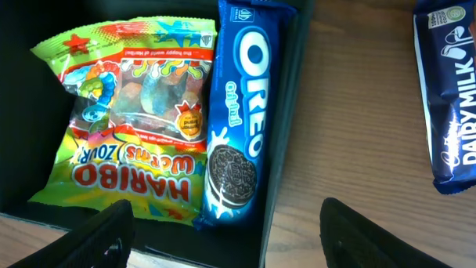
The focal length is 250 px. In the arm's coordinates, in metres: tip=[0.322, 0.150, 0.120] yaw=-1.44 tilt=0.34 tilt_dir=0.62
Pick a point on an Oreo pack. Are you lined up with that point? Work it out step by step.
Oreo pack: at (239, 119)
Where the gripper would land: (244, 159)
Error right in the image ≈ -0.004 m
Error up in the image ≈ 0.028 m
Image right, in the arm's axes = (cos(yaw), sin(yaw)) = (cos(-1.44), sin(-1.44)) = (0.130, -0.991)
Image up, in the arm's axes = (-sin(yaw), cos(yaw)) = (0.991, 0.130)
Move = error right × image right + error up × image up = -0.004 × (0.130, -0.991) + 0.028 × (0.991, 0.130) = (0.027, 0.008) m
New position = tip + move = (0.322, 0.150) + (0.027, 0.008) = (0.349, 0.158) m
Length of the move = √(0.027² + 0.008²) = 0.028 m
Lined up (within 0.02 m)? 0.028 ≥ 0.02, so no
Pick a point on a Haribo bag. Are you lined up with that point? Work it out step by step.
Haribo bag: at (128, 119)
Where the gripper would land: (244, 159)
Error right in the image ≈ -0.099 m
Error up in the image ≈ 0.024 m
Image right, in the arm's axes = (cos(yaw), sin(yaw)) = (cos(-1.44), sin(-1.44)) = (0.130, -0.991)
Image up, in the arm's axes = (-sin(yaw), cos(yaw)) = (0.991, 0.130)
Move = error right × image right + error up × image up = -0.099 × (0.130, -0.991) + 0.024 × (0.991, 0.130) = (0.011, 0.101) m
New position = tip + move = (0.322, 0.150) + (0.011, 0.101) = (0.333, 0.251) m
Length of the move = √(0.011² + 0.101²) = 0.102 m
Lined up (within 0.02 m)? 0.102 ≥ 0.02, so no
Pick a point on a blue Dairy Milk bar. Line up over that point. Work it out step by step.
Blue Dairy Milk bar: at (448, 88)
Where the gripper would land: (244, 159)
Error right in the image ≈ 0.137 m
Error up in the image ≈ 0.051 m
Image right, in the arm's axes = (cos(yaw), sin(yaw)) = (cos(-1.44), sin(-1.44)) = (0.130, -0.991)
Image up, in the arm's axes = (-sin(yaw), cos(yaw)) = (0.991, 0.130)
Move = error right × image right + error up × image up = 0.137 × (0.130, -0.991) + 0.051 × (0.991, 0.130) = (0.068, -0.129) m
New position = tip + move = (0.322, 0.150) + (0.068, -0.129) = (0.390, 0.021) m
Length of the move = √(0.068² + (-0.129)²) = 0.146 m
Lined up to begin with (within 0.02 m)? 0.146 ≥ 0.02, so no
